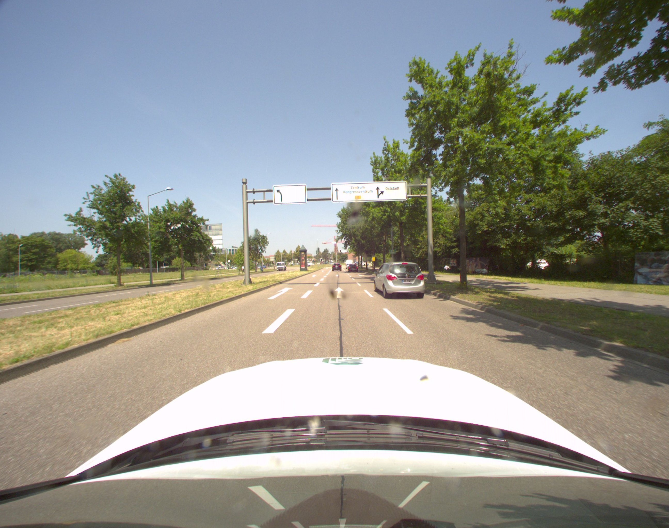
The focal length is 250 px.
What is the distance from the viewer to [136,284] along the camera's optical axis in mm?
28244

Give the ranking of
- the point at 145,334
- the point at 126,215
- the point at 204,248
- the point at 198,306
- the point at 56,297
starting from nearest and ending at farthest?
1. the point at 145,334
2. the point at 198,306
3. the point at 56,297
4. the point at 126,215
5. the point at 204,248

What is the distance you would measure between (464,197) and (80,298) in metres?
23.0

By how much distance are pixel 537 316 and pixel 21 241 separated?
112 m

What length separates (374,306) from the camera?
28.7 feet

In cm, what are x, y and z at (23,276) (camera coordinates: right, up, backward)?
(-7469, -324, -5926)

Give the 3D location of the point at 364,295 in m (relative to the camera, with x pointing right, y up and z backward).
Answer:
(1.17, -1.53, -11.71)

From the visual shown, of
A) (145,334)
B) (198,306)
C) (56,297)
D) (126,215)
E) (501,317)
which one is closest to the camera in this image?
(145,334)

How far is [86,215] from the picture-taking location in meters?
20.8

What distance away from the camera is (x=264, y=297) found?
453 inches

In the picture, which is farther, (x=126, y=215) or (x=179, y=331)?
(x=126, y=215)

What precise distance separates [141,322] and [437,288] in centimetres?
1182

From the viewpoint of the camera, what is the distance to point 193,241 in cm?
3406

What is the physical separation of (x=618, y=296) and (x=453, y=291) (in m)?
4.99

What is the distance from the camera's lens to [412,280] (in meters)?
10.00

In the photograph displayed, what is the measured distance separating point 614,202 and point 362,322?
727 inches

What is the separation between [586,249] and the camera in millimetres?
17156

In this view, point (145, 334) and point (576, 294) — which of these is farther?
point (576, 294)

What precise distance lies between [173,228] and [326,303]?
31940mm

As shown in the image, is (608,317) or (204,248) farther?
(204,248)

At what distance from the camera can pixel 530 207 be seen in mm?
18230

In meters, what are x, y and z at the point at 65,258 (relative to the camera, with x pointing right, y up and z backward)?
(-83.33, 1.24, -76.18)

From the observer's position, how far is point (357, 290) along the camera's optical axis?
14.0 meters
